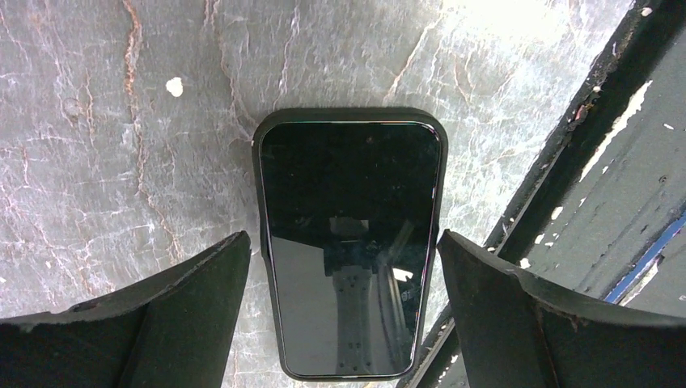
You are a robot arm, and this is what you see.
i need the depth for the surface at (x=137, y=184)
14.8 cm.
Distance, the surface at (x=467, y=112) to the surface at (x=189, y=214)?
12.7 cm.
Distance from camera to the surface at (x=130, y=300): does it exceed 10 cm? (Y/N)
N.
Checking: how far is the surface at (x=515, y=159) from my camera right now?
15.2 cm.
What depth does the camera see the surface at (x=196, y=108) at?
13.5 cm.
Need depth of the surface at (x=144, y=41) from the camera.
12.3 cm.
